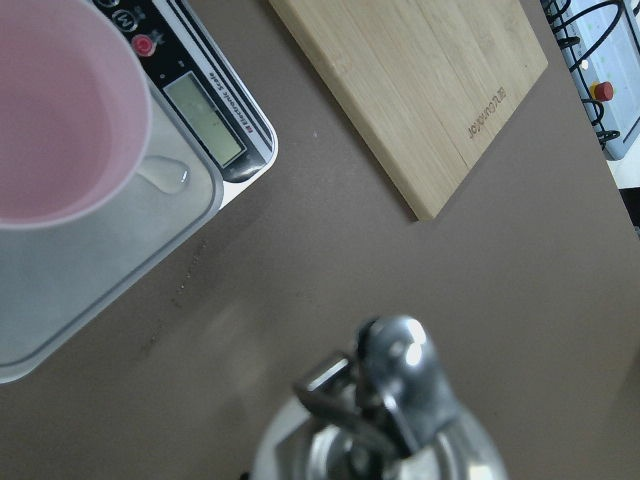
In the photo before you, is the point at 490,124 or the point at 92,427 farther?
the point at 490,124

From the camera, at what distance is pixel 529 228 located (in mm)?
479

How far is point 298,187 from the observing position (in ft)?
1.071

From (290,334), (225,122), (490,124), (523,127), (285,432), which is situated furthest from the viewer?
(523,127)

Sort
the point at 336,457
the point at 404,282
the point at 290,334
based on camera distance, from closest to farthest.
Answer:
the point at 336,457
the point at 290,334
the point at 404,282

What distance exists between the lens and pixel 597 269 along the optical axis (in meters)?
0.553

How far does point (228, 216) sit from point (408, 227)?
15.8 cm

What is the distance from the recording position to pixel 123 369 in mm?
261

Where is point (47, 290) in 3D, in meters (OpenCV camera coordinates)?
(-0.124, 0.024, 0.209)

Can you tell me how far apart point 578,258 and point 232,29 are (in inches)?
17.74

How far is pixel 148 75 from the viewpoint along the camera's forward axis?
0.238 m

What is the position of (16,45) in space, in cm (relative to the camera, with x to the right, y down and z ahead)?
(-10.9, -6.9, 16.4)

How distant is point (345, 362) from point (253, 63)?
20.6 centimetres

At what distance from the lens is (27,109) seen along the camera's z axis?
19.6cm

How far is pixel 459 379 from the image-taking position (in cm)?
41.7

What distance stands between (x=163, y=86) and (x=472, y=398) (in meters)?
0.367

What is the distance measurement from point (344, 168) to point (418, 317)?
141 millimetres

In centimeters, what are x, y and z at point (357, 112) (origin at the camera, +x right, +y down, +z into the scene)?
(2.7, -9.3, 34.1)

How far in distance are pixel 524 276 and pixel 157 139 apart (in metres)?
0.385

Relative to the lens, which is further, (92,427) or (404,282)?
(404,282)

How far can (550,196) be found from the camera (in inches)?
19.67

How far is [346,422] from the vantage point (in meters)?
0.188

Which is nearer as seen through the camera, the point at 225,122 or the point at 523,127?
the point at 225,122
